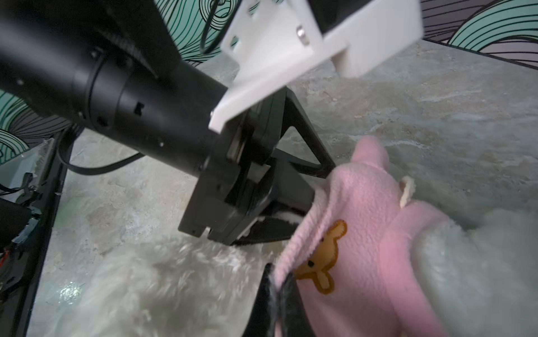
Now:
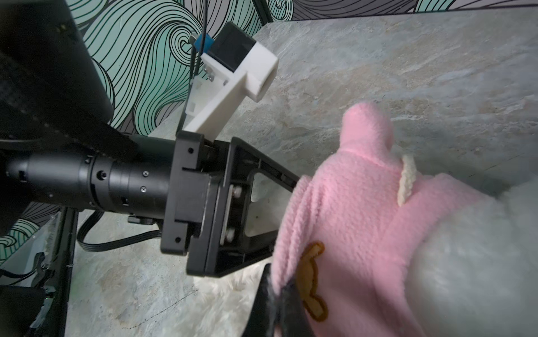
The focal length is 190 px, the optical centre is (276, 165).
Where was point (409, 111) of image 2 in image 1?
[419, 138]
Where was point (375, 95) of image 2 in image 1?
[391, 114]
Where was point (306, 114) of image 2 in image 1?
[321, 113]
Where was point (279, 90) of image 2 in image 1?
[300, 82]
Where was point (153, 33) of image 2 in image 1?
out of view
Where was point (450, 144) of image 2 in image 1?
[447, 179]
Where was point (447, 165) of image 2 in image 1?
[439, 197]
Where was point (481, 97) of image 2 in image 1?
[485, 145]
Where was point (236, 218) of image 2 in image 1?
moved
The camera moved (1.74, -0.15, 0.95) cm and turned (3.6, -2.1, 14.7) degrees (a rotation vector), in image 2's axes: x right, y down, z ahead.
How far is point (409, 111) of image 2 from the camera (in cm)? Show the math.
Match in image 1: (419, 138)
Lens distortion: small
Corrected for the turn = (419, 138) rotated by (-3.6, 2.1, -14.7) degrees = (418, 113)
Shift in x = 418 - 409 = 9 px, too small to triangulate
Depth ≈ 22.8 cm
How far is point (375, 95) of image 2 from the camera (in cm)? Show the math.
Match in image 1: (391, 114)
Lens distortion: small
Corrected for the turn = (391, 114) rotated by (-3.6, 2.1, -14.7) degrees = (383, 97)
Shift in x = 383 - 375 = 8 px, too small to triangulate
Depth ≈ 26.3 cm
